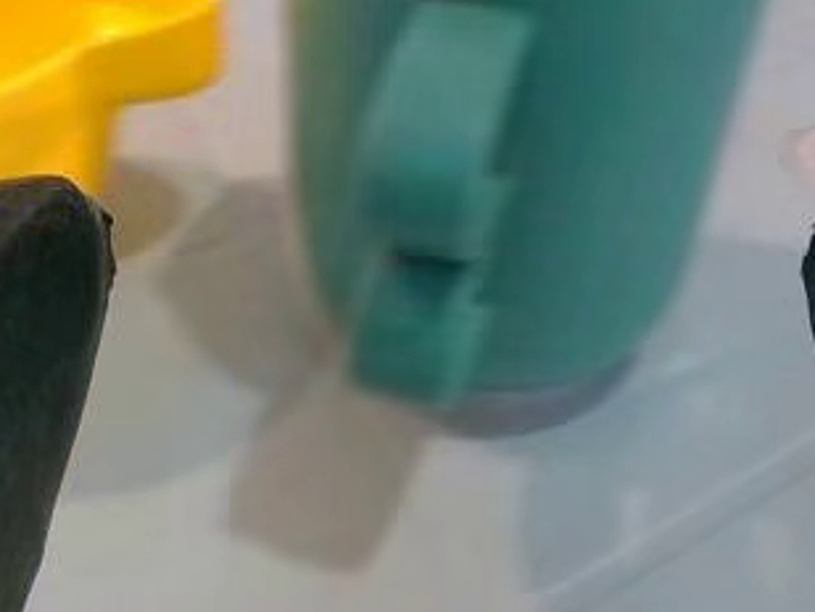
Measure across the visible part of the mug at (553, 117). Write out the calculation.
True span ≈ 6.7 cm
Opposite edges: (287, 84), (721, 139)
Span in pixels = √((721 - 287)² + (139 - 84)²) = 437 px
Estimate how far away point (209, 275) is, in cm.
22.7
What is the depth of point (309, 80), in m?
0.17
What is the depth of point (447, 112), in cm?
13.1
